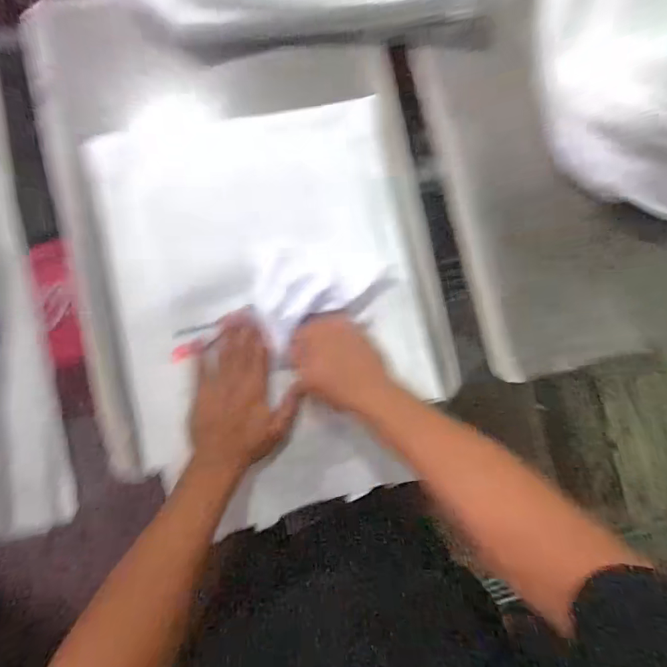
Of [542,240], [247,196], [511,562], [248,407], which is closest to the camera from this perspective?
[511,562]

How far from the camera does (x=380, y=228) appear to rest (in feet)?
1.705

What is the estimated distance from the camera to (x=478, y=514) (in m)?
0.336

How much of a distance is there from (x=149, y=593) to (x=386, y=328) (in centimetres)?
34.2

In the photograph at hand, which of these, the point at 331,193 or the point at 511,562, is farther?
the point at 331,193

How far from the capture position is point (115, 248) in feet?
1.490

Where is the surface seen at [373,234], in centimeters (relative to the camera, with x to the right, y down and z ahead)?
(4.7, -12.0, 51.9)

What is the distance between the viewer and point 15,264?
44.2 centimetres

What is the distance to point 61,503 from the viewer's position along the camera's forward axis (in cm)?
44.3

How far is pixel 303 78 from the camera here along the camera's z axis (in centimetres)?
52.0

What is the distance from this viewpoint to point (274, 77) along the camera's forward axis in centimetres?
51.2

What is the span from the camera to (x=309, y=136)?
505 mm

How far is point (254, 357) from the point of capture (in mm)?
466

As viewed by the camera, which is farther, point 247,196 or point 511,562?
point 247,196

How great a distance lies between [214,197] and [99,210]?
12.6 centimetres

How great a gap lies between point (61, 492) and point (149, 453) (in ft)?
0.309

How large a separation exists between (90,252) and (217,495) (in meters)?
0.299

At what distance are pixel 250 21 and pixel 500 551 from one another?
58.4cm

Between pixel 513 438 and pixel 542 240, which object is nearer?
pixel 513 438

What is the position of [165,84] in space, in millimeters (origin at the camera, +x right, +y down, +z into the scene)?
(-194, -287, 469)

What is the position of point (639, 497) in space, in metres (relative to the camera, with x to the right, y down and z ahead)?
(0.977, 0.519, 1.506)

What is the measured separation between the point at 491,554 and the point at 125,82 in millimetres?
566

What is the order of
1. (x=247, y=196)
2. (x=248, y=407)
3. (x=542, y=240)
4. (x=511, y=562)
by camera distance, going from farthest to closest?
(x=542, y=240)
(x=247, y=196)
(x=248, y=407)
(x=511, y=562)
